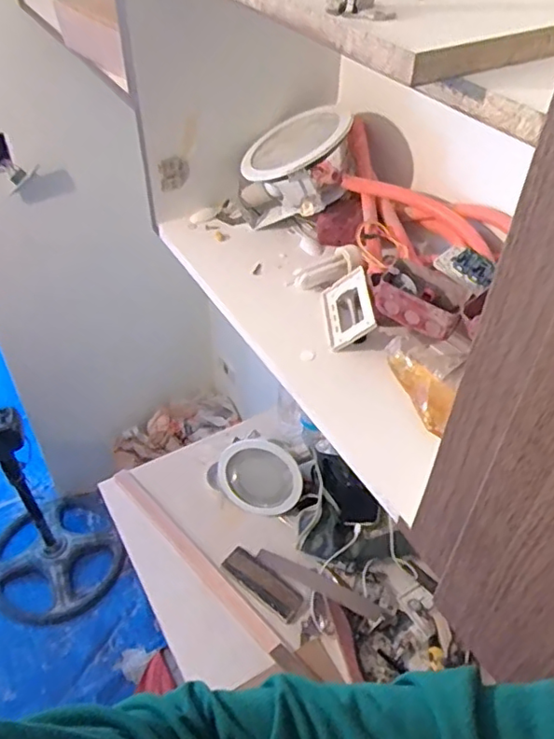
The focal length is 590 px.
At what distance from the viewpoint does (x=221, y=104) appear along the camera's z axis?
35.19 inches

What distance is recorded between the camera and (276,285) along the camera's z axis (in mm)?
869

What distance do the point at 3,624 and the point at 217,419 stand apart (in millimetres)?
999

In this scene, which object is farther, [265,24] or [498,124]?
[265,24]

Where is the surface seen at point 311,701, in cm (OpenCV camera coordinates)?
(2.2, 20.7, 36.8)

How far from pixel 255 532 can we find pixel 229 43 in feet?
2.934

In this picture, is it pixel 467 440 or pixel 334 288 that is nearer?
pixel 467 440

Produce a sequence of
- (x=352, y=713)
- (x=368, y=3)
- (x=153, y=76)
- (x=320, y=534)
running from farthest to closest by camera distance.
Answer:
1. (x=320, y=534)
2. (x=153, y=76)
3. (x=368, y=3)
4. (x=352, y=713)

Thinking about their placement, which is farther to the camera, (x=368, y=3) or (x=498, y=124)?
(x=368, y=3)

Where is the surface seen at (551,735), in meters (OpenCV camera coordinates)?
(0.146, 0.195, 0.314)

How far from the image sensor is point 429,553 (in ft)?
1.814

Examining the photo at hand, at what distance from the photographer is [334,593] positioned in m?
1.122

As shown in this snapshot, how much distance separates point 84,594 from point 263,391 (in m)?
0.933

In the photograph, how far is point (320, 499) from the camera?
119.5cm

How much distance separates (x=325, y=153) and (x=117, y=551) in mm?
1771

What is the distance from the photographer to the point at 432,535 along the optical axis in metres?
0.541

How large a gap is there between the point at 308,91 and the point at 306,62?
4.3 cm

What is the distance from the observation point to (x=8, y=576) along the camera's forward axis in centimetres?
207.6

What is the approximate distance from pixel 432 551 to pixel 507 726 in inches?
8.89

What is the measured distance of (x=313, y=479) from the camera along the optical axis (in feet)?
4.161

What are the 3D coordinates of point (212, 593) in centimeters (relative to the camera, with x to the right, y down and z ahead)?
(-12.6, 43.5, 114.3)

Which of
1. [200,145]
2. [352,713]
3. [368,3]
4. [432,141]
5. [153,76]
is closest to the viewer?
[352,713]

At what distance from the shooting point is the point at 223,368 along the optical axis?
212.6cm
